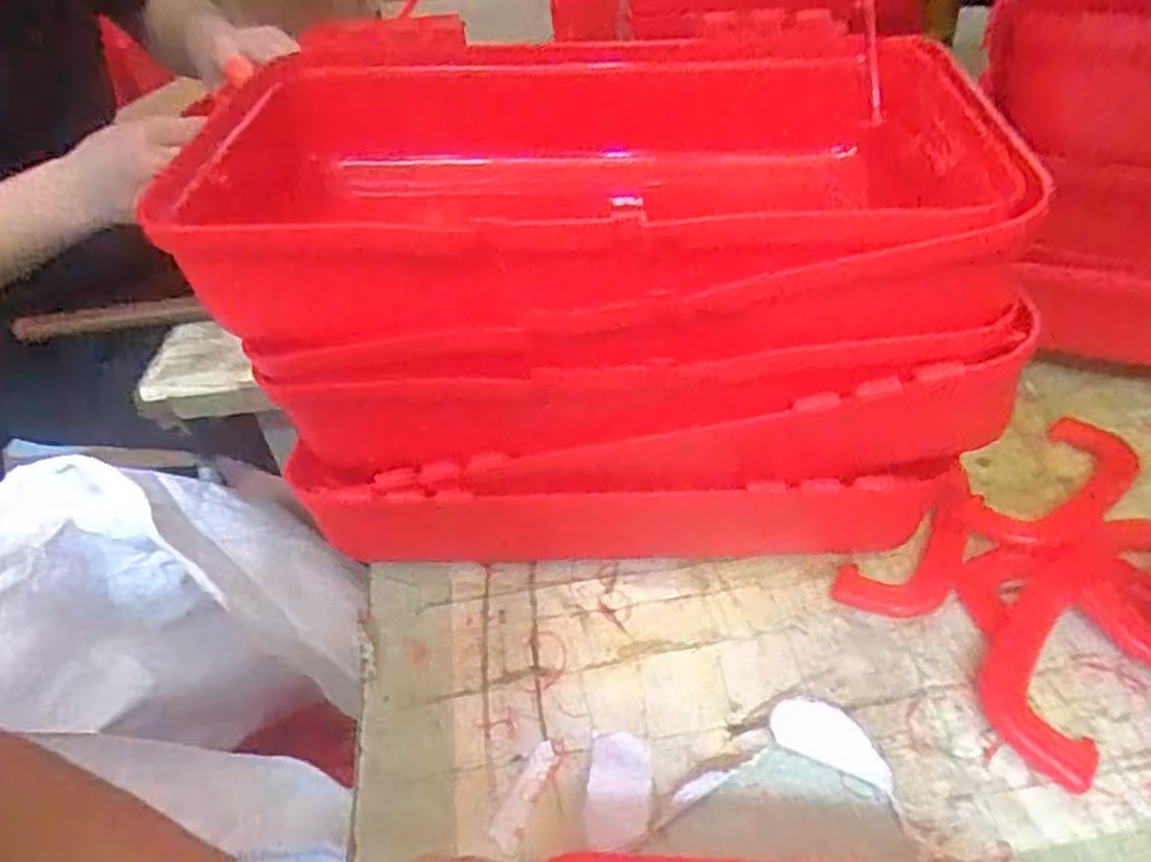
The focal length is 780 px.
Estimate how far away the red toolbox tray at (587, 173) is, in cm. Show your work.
Edge pixels: (142, 201), (1049, 184)
Physical size ≈ 47.1 cm
Apparent size = √((1049 − 142)² + (201 − 184)²) = 907 px
Depth = focal length × physical size / apparent size = 780 × 47.1 / 907 = 40.5 cm
